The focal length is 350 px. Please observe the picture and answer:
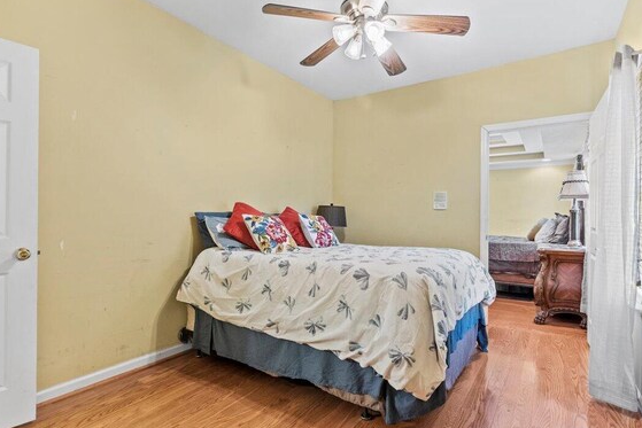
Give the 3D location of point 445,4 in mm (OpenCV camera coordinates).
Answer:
(875, -1476, 2466)

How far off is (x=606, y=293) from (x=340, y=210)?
2.59 meters

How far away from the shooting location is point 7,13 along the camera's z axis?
1979 millimetres

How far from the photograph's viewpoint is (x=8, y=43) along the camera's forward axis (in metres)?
1.86

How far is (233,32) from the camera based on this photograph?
298 centimetres

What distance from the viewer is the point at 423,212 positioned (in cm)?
387

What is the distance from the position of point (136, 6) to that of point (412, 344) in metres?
2.86

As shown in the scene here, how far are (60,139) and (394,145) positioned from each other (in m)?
3.08

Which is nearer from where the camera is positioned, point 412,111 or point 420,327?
point 420,327

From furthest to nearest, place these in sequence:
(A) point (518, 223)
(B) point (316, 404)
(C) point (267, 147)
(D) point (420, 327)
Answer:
(A) point (518, 223), (C) point (267, 147), (B) point (316, 404), (D) point (420, 327)

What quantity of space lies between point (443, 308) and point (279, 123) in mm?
2682

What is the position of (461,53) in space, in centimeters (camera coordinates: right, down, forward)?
(128, -146, 319)

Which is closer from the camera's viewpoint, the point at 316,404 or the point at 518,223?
the point at 316,404

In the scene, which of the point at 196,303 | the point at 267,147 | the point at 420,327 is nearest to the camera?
the point at 420,327

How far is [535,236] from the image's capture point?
17.4ft

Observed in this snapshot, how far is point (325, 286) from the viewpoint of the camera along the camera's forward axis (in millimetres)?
2054

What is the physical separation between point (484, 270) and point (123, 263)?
8.89 feet

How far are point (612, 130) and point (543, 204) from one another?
5.90m

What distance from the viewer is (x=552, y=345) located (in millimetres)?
2935

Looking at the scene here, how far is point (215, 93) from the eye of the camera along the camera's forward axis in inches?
122

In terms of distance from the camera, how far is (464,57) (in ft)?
10.7

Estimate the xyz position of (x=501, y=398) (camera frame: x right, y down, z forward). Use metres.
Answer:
(1.09, 1.12, 2.09)
